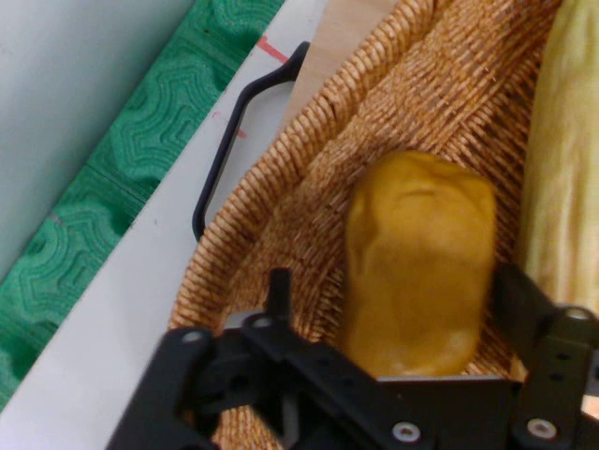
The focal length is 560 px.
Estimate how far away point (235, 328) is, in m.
0.144
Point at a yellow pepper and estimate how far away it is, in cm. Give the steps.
Pixel: (418, 267)
Edges: (346, 260), (493, 269)
Apparent size = √((493 - 346)² + (269 - 260)²) = 147 px
Actual size ≈ 4.8 cm
Depth = focal length · actual size / apparent size = 560 · 4.8 / 147 = 18.3 cm
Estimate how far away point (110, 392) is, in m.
0.298
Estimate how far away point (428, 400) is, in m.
0.114
